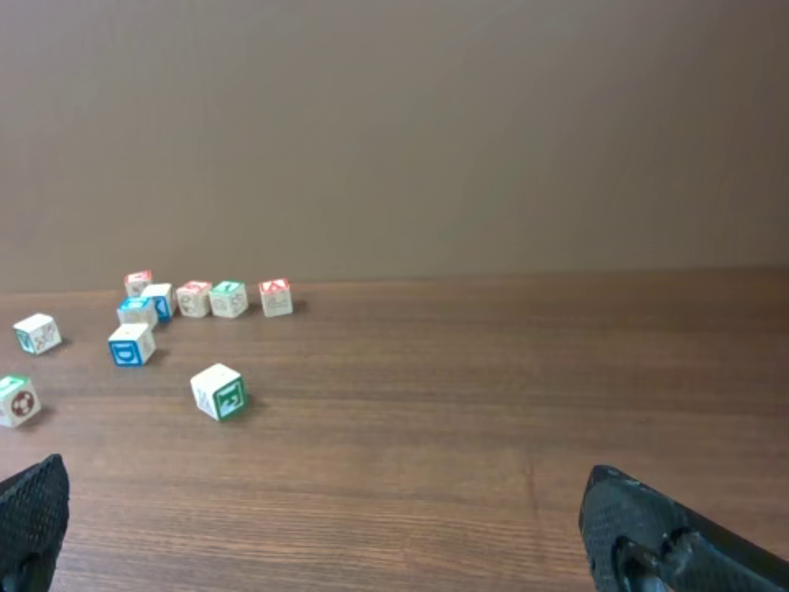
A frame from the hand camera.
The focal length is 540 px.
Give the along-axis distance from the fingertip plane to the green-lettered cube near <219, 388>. around 27.2 centimetres
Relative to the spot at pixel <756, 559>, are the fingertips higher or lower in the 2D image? higher
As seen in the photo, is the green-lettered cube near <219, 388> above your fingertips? yes
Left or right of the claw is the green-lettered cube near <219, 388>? left
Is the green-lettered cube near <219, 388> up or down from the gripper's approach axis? down
